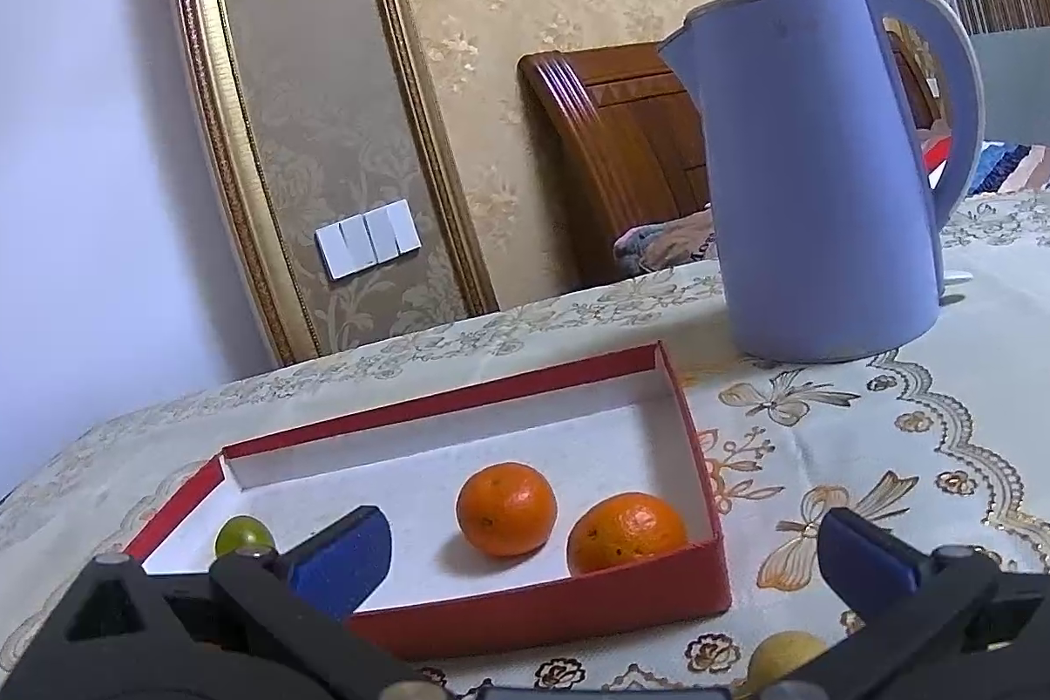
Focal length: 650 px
Question: Moving your eyes downward from the top of the picture, which do you hit first: the blue kettle or the orange seen at (508, 507)?
Answer: The blue kettle

Question: If the blue kettle were moved halfway toward the orange seen at (508, 507), would it then be right of the orange seen at (508, 507) in the camera's view?
Answer: Yes

Question: In a mirrored, selfie-style preview of this shot, which way from the green fruit seen at (241, 531) is the blue kettle: left or right?
Answer: Left

Question: If the image's left-right axis were reversed, which side of the green fruit seen at (241, 531) would the orange seen at (508, 507) be on: left or right?
Answer: Left

Question: If both were equally far from the lens, would the blue kettle block more of the view behind it than the orange seen at (508, 507)?
Answer: Yes

Question: Viewing this photo on a small screen that starts at the top and scrolls down, which of the green fruit seen at (241, 531) or the blue kettle comes into view first?
Answer: The blue kettle

